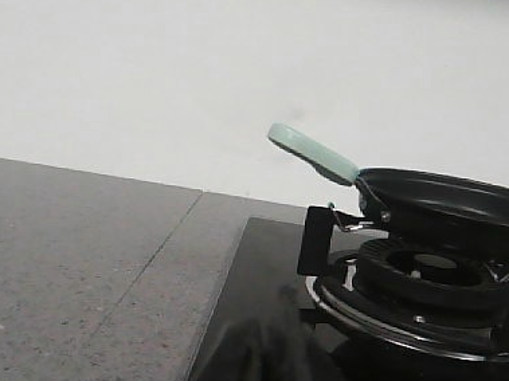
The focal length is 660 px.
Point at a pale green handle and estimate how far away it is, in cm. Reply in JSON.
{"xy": [328, 162], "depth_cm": 40.1}
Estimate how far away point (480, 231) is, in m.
0.383
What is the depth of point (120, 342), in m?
0.368
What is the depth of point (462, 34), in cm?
68.8
